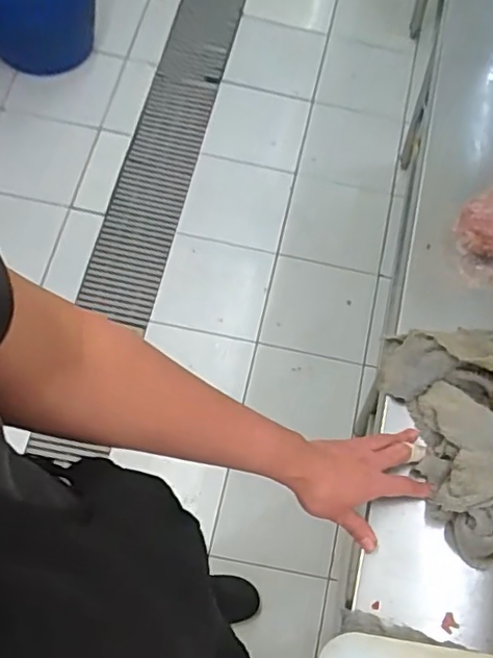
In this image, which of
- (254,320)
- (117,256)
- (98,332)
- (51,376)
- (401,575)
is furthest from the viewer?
(117,256)

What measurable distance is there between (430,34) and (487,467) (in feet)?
7.221

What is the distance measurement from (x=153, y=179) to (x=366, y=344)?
0.814 metres

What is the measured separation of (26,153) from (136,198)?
39.9 cm

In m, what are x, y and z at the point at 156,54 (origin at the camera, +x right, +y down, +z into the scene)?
(-0.284, -0.895, 2.411)

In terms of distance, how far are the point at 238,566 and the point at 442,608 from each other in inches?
35.23

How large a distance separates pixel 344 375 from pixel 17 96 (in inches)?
50.70

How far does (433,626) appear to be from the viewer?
550mm

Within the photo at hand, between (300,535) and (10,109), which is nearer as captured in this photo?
(300,535)

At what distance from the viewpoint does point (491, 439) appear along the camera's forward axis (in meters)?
0.623

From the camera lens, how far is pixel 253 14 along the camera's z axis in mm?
2296

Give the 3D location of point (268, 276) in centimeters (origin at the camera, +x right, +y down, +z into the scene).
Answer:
(7.5, -13.0, 180.6)

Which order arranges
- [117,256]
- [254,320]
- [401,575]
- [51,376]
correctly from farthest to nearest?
1. [117,256]
2. [254,320]
3. [401,575]
4. [51,376]

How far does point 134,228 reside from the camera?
1916mm

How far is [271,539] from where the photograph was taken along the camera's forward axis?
1.380 meters

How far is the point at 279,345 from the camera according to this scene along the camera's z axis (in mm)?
1704

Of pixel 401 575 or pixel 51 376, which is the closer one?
pixel 51 376

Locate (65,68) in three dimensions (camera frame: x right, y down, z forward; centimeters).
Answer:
(-51.1, -72.2, 208.0)

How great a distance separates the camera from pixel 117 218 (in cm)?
193.8

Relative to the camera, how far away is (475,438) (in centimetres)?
62.7

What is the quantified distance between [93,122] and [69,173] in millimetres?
162

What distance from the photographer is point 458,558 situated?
59.5cm

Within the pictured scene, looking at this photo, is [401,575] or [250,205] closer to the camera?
[401,575]
